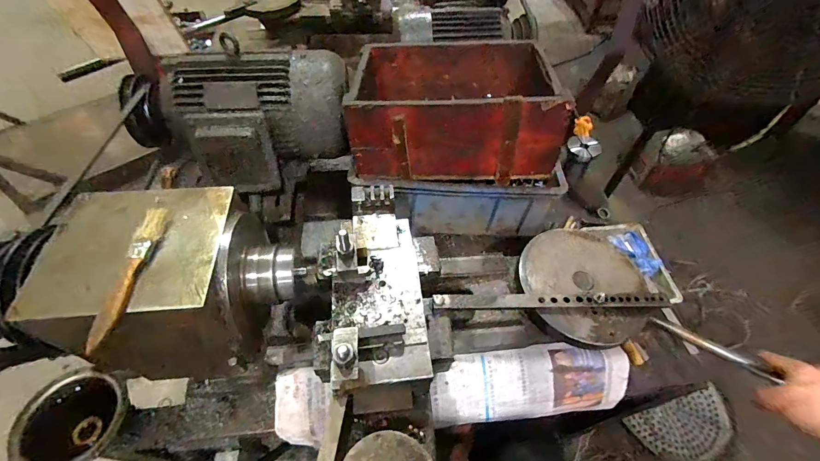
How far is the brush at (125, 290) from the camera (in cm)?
35.2
